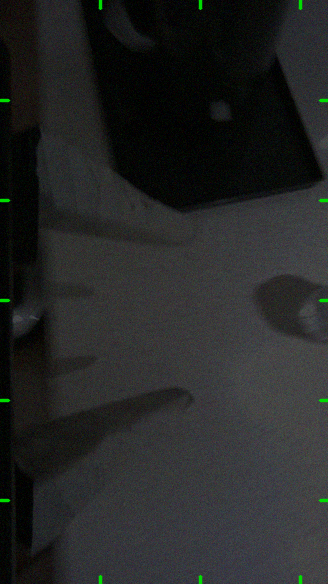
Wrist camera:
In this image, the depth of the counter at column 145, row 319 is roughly 29.9 centimeters.
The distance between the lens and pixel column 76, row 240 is 32.1 centimeters.
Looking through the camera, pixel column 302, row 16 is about 41.4 centimeters away.
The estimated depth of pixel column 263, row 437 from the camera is 27.1 centimeters.
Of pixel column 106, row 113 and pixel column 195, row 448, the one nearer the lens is pixel column 195, row 448.
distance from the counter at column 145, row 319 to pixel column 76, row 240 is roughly 11.7 centimeters
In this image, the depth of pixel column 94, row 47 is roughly 39.2 centimeters.
